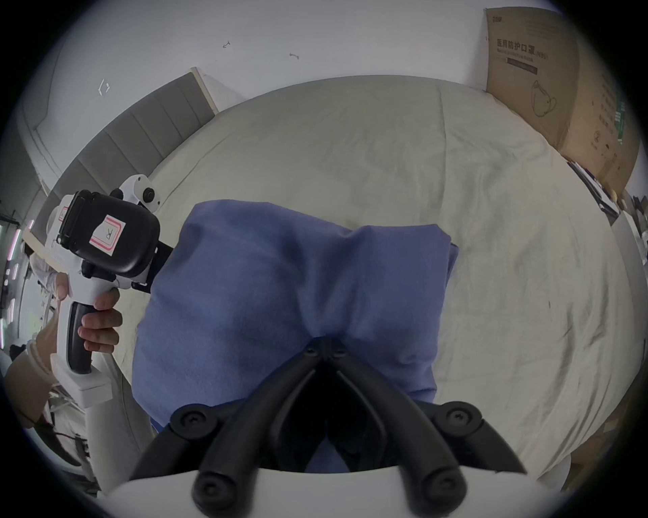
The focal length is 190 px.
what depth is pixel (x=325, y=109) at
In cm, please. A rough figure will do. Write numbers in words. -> Thirty-five centimetres
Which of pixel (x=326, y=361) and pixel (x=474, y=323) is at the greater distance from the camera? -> Pixel (x=474, y=323)
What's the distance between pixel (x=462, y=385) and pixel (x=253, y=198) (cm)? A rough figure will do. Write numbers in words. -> Twenty-seven centimetres
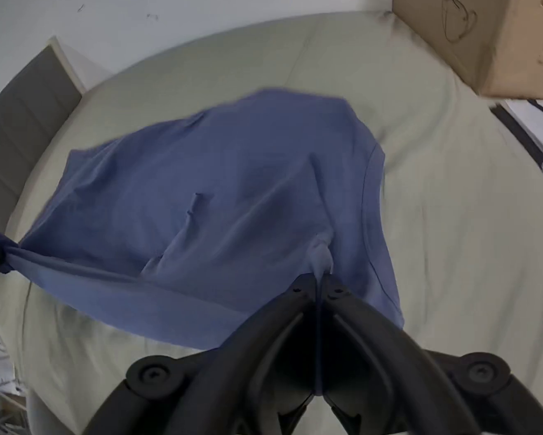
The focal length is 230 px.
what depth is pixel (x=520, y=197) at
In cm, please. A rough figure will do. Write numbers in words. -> Nineteen centimetres
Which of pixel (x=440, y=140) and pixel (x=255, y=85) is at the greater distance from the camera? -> Pixel (x=255, y=85)
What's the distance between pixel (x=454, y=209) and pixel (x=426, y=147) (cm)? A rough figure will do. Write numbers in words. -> Ten centimetres
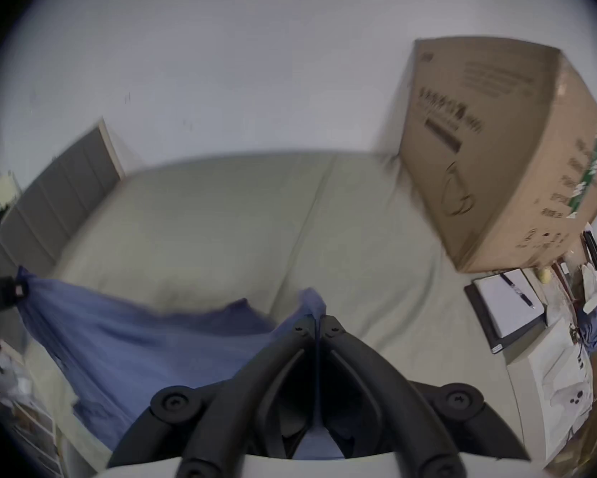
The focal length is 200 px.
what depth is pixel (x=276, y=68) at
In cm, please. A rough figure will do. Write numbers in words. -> Fifty-seven centimetres
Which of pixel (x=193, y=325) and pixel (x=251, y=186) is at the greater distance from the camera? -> Pixel (x=251, y=186)
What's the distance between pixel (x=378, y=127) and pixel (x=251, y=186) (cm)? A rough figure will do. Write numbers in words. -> Fifty-six centimetres
